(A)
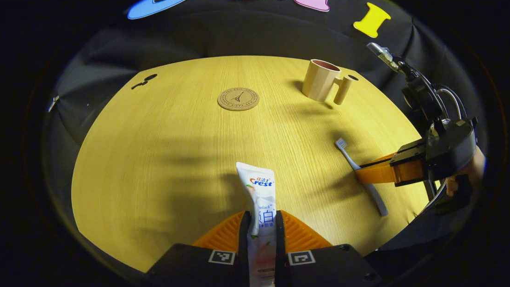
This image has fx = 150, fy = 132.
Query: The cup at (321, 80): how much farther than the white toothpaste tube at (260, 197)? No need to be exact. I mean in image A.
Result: 150 mm
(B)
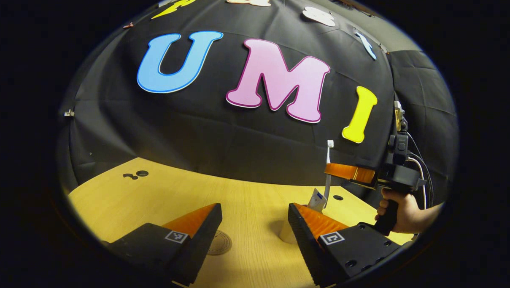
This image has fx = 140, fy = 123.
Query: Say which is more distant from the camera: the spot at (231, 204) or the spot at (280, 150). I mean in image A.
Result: the spot at (280, 150)
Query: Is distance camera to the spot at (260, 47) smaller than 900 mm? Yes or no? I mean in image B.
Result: yes
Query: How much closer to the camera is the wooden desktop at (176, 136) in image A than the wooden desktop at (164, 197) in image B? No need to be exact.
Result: 56 mm
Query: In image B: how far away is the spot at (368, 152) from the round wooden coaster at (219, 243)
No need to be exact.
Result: 815 mm
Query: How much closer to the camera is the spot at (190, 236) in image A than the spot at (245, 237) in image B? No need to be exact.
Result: 101 mm
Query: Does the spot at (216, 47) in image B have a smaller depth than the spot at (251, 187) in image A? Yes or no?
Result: no
